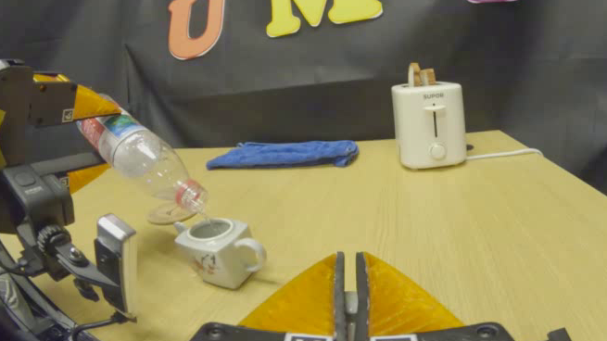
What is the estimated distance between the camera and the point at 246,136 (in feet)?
3.045

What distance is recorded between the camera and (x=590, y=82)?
0.400 m

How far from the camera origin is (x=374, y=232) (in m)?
0.332

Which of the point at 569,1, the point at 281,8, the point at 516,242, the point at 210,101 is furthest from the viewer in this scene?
the point at 210,101

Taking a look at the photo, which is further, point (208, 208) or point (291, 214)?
point (208, 208)

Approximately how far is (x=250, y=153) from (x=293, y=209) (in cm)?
33.5

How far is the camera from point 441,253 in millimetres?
258

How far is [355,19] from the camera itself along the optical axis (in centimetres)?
65.8

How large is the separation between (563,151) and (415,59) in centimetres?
46.5

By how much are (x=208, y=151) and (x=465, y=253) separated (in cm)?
85.6

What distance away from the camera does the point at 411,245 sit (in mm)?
287

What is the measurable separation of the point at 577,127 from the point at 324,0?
771mm

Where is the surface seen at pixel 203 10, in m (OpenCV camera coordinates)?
(-0.394, -0.626, 0.877)

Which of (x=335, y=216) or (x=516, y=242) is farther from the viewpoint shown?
(x=335, y=216)

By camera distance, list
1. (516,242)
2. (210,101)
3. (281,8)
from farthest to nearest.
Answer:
(210,101)
(281,8)
(516,242)

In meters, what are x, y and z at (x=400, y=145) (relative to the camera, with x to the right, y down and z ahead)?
(0.180, -0.051, 0.524)

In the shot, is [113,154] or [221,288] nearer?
[113,154]

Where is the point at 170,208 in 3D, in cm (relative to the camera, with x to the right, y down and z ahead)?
(-23.6, 8.1, 47.9)

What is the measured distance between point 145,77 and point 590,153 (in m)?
1.545

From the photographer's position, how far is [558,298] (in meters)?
0.140

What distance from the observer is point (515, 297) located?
0.539ft

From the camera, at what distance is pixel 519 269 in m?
0.195

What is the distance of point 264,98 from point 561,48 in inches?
32.52
